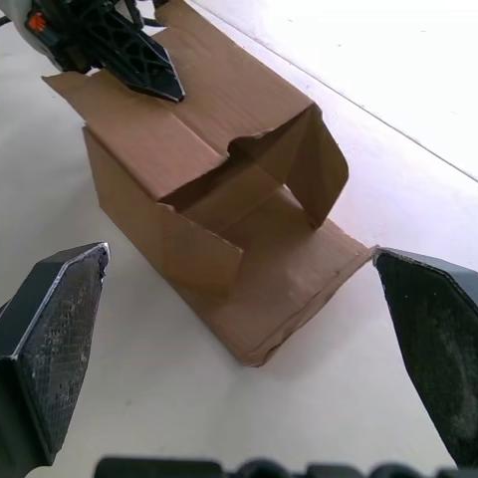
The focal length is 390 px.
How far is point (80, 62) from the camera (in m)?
0.205
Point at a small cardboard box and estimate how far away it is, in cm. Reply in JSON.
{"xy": [169, 161], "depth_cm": 16.7}
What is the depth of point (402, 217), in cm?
24.5
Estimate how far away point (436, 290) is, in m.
0.076
